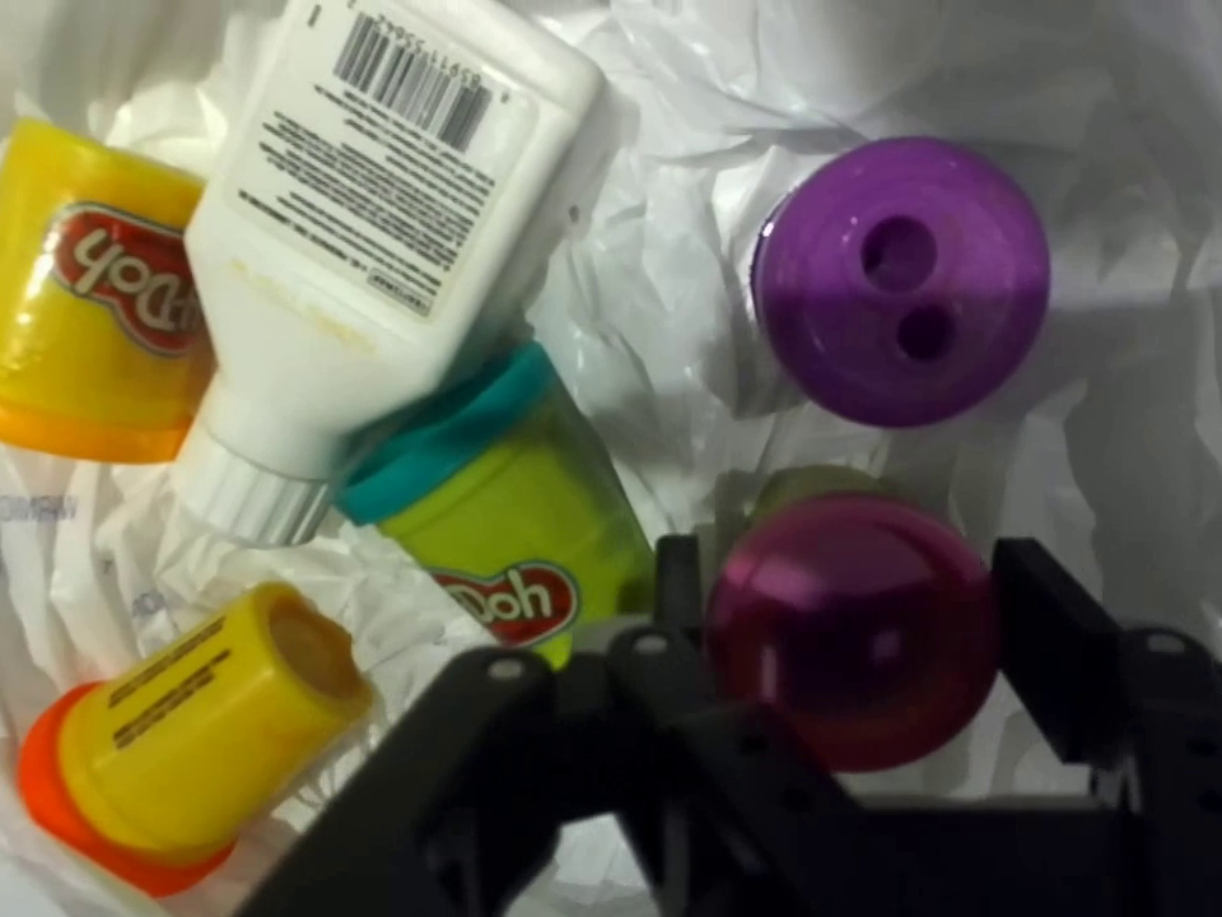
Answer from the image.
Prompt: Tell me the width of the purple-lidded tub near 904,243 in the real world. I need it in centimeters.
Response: 4.5 centimeters

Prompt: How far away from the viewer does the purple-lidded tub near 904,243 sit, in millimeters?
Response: 145 millimeters

